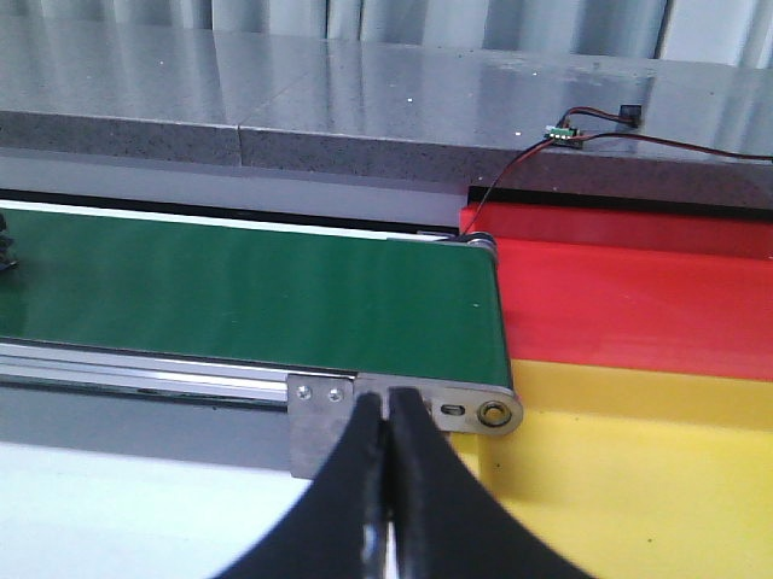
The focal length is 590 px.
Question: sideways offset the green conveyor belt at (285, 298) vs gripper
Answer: left by 2.4in

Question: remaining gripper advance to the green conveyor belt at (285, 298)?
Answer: 8.7in

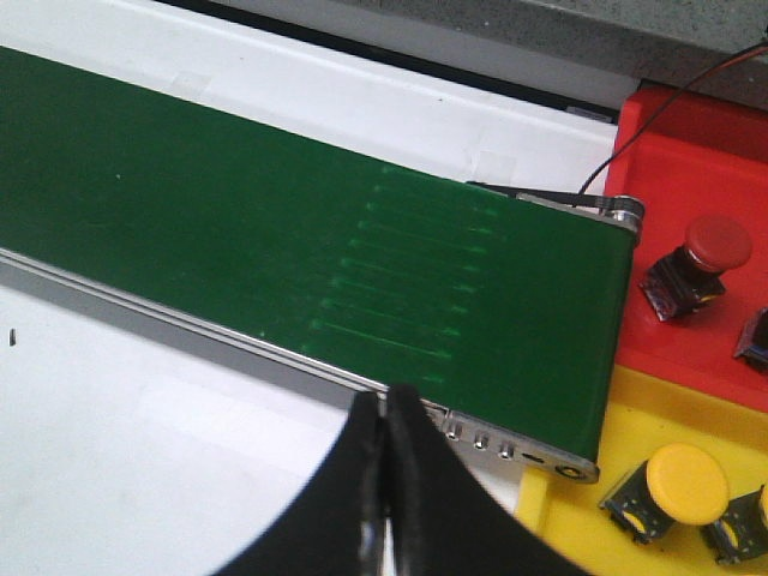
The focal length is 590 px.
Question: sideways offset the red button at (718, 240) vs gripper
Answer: right by 7.7in

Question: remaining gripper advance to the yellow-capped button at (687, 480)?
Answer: 5.3in

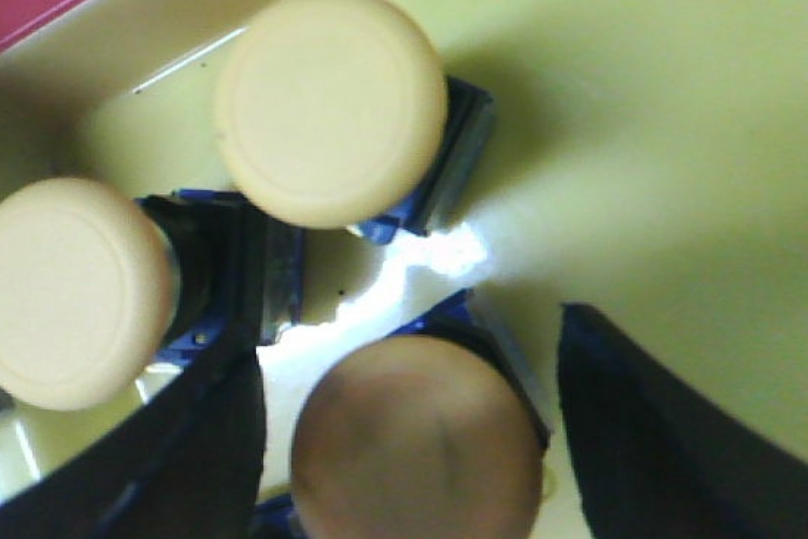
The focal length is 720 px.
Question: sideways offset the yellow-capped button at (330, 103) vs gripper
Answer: left by 0.6in

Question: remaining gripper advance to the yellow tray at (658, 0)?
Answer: 3.3in

